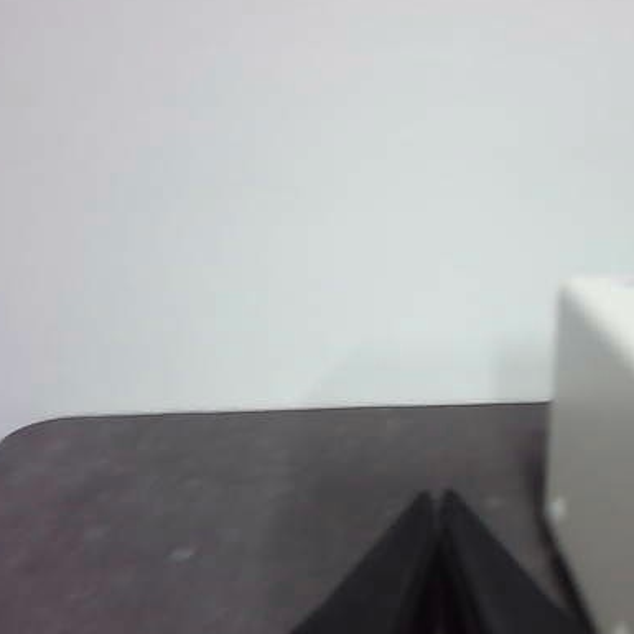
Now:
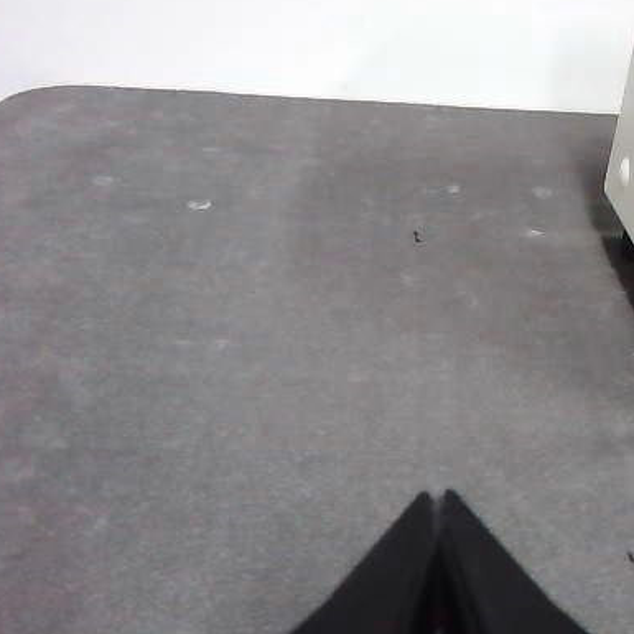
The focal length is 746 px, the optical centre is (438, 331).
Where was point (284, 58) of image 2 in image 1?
[257, 379]
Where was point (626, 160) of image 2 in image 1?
[561, 500]
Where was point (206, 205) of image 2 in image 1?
[189, 553]
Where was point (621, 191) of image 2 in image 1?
[560, 525]
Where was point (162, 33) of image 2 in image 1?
[149, 369]
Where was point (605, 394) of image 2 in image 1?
out of view
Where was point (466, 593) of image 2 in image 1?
on the gripper
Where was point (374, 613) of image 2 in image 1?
on the gripper
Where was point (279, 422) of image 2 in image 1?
out of view
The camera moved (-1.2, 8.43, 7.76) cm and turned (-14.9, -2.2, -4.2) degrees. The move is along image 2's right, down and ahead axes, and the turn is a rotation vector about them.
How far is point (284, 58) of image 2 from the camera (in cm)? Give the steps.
In image 1: (257, 379)
Lens distortion: small
Without the rotation = (257, 379) rotated by (14.9, 2.2, 4.2) degrees = (288, 171)
Disparity in y = 171 - 58 = 113 px
Pixels from centre = 171 - 331 = -160 px
Depth = (focal length × move down - pixels from centre × move ahead) / disparity = (746 × 8.43 - (-160) × 7.76) / 113 = (6288.78 - (-1241.6)) / 113 = 7530.38 / 113 = 66.6 cm
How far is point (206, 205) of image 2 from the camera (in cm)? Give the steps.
In image 1: (189, 553)
Lens distortion: small
Without the rotation = (189, 553) rotated by (14.9, 2.2, 4.2) degrees = (221, 335)
Disparity in y = 335 - 205 = 130 px
Pixels from centre = 335 - 331 = 4 px
Depth = (focal length × move down - pixels from centre × move ahead) / disparity = (746 × 8.43 - 4 × 7.76) / 130 = (6288.78 - 31.04) / 130 = 6257.74 / 130 = 48.1 cm
